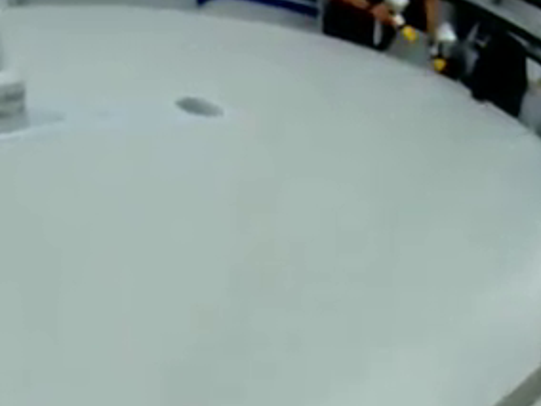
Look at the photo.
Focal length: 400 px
Depth-wise, of the point at 362,239 and the point at 540,155, the nearer is the point at 362,239.
Comparing the point at 39,344 with the point at 292,42, the nearer to the camera is the point at 39,344.
The depth of the point at 187,4 is 877 millimeters.
Between the point at 414,147 and the point at 303,357, the nearer to the camera turns out to be the point at 303,357.
